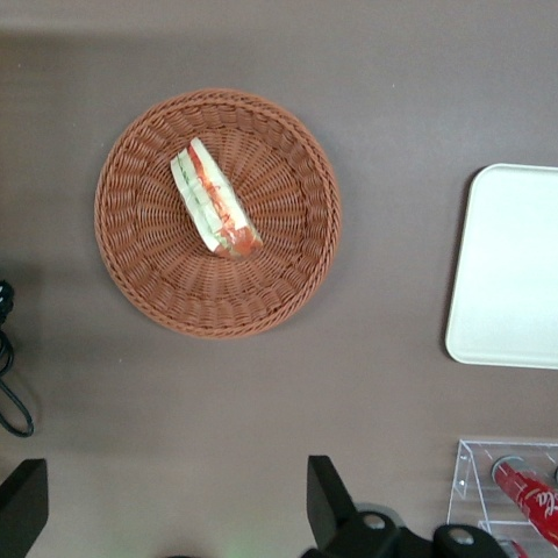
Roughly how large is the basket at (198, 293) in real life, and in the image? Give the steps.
True span ≈ 29.5 cm
Opposite edges: (217, 90), (217, 337)
Span in pixels = 337 - 90 = 247 px
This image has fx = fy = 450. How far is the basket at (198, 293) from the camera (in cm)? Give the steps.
Depth = focal length · true span / span in pixels = 450 · 29.5 / 247 = 53.7 cm
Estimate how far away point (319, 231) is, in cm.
55.4
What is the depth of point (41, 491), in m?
0.139
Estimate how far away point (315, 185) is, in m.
0.542
